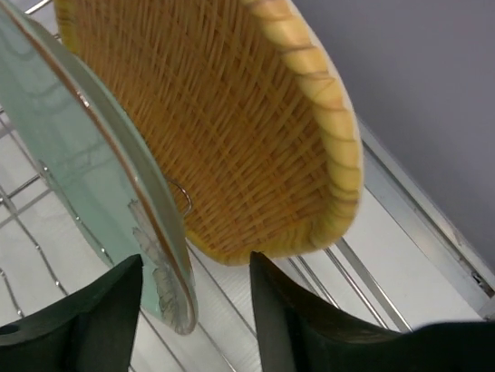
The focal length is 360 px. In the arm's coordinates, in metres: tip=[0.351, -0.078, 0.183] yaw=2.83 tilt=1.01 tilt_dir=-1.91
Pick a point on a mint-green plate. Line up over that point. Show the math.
Mint-green plate: pixel (91, 126)
Where the gripper would land: (195, 262)
Offset right in the image: about -0.032 m
Offset up in the image: about 0.042 m
Image right, in the arm's axes = (cos(yaw), sin(yaw)) = (cos(2.83), sin(2.83)) = (-0.952, 0.307)
Image up, in the arm's axes = (-sin(yaw), cos(yaw)) = (-0.307, -0.952)
Move = offset right * image right + offset up * image up = -0.032 * (-0.952, 0.307) + 0.042 * (-0.307, -0.952) = (0.018, -0.050) m
Goal = tip + move = (0.351, -0.078) + (0.018, -0.050) = (0.369, -0.128) m
Distance to move = sqrt(0.018^2 + (-0.050)^2) = 0.053 m
Lined up before moving (within 0.02 m)? 0.053 >= 0.02, so no
